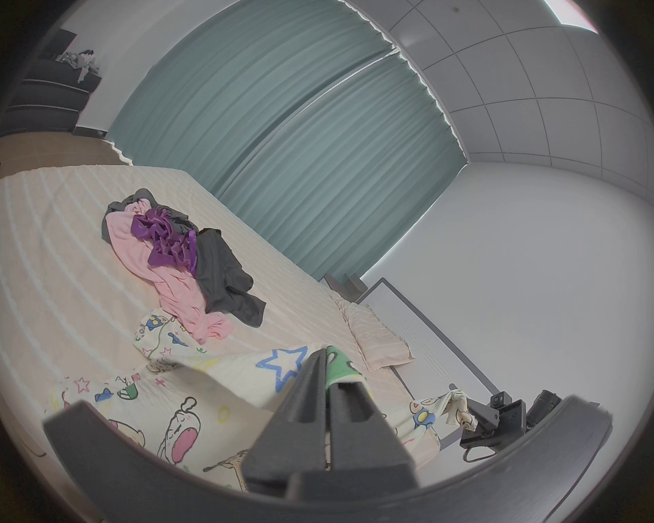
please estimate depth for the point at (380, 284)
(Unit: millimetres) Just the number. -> 1776
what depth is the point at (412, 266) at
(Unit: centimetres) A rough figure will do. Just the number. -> 165
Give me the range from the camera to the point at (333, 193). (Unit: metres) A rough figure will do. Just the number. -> 1.65
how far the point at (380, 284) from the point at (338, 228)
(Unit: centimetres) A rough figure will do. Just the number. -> 72
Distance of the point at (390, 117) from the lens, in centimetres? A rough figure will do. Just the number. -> 145
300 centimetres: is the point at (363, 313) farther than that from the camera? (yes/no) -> No.
